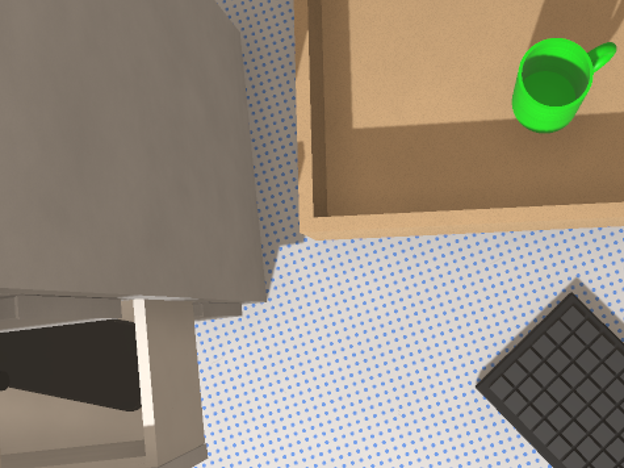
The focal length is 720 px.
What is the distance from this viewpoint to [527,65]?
661 millimetres

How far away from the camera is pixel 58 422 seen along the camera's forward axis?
2.024ft

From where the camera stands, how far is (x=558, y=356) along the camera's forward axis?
661mm

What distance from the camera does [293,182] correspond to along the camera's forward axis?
0.75 m

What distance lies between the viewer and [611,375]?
650mm

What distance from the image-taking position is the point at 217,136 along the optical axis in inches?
25.77

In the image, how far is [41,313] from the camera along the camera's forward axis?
392 mm

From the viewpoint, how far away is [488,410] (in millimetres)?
686
